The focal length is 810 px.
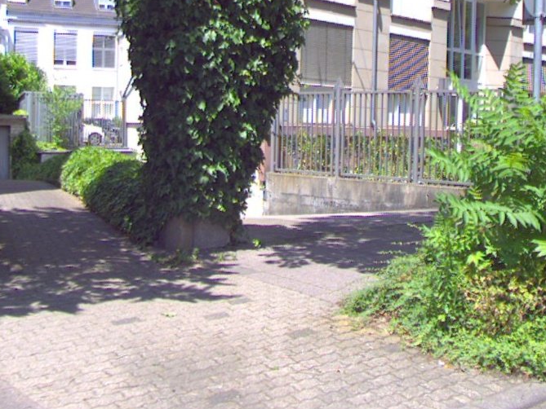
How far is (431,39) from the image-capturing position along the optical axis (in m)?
23.5

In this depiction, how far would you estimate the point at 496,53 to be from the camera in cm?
2720

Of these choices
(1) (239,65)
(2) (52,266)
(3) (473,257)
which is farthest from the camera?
(1) (239,65)

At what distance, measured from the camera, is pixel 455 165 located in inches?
232

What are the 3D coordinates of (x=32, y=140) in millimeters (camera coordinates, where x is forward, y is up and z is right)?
(29362, 2272, -8930)

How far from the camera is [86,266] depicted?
745 centimetres

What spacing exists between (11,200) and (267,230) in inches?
199

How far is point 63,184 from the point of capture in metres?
15.3

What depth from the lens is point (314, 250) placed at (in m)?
9.00

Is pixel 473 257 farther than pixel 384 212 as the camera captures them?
No

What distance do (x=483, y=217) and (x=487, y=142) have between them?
1.73 feet

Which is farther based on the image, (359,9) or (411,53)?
(411,53)

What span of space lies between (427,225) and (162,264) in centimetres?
267

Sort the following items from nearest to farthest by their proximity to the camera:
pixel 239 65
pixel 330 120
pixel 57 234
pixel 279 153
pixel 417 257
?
1. pixel 417 257
2. pixel 239 65
3. pixel 57 234
4. pixel 279 153
5. pixel 330 120

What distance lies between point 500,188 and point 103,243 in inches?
169

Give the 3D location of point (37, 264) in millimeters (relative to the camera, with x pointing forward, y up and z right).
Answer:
(7368, -528, -2176)

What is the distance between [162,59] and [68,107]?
22.8 meters

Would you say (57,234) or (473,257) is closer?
(473,257)

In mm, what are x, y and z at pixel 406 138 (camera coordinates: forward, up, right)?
(16656, 1302, 2671)

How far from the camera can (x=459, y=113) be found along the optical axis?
2613 cm

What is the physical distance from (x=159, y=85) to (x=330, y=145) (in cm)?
963

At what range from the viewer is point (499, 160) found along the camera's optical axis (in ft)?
19.0

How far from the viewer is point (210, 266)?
25.7 feet
